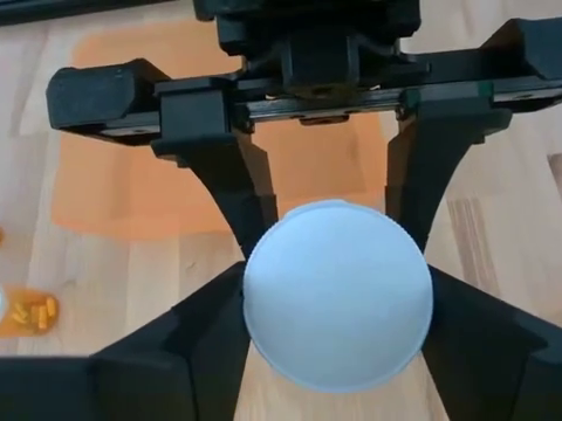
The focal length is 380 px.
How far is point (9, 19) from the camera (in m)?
0.431
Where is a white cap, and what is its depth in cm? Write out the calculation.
Position in the image: (337, 285)
Opposite edges: (338, 200), (338, 392)
Size in pixels = 392 - 200 = 192 px
Actual size ~ 4.4 cm
Depth = focal length * actual size / size in pixels = 380 * 4.4 / 192 = 8.7 cm
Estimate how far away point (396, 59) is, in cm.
12.1
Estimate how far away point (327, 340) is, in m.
0.087
